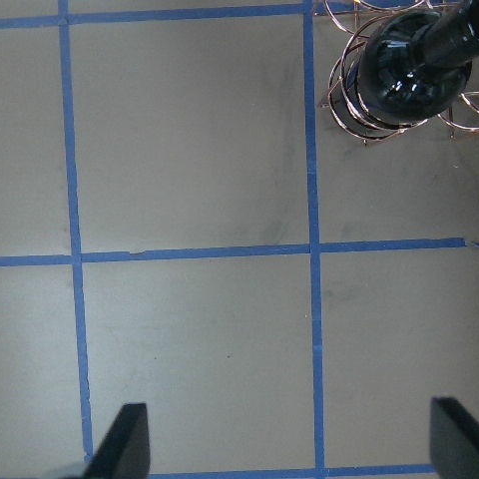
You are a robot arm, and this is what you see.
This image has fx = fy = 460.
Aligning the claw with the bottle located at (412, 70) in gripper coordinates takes 0.086 m to the right and 0.150 m up.
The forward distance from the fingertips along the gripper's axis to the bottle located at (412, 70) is 0.136 m.
